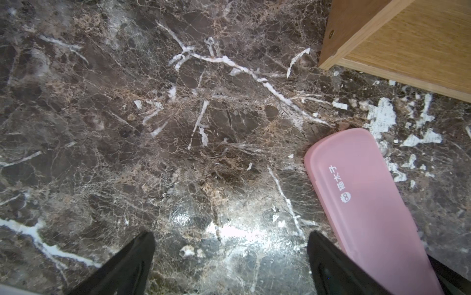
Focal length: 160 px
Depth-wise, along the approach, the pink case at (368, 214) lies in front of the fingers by 60 millimetres.
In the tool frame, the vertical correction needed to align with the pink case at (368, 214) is 47 millimetres down.
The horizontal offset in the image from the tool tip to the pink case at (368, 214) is 143 millimetres right.
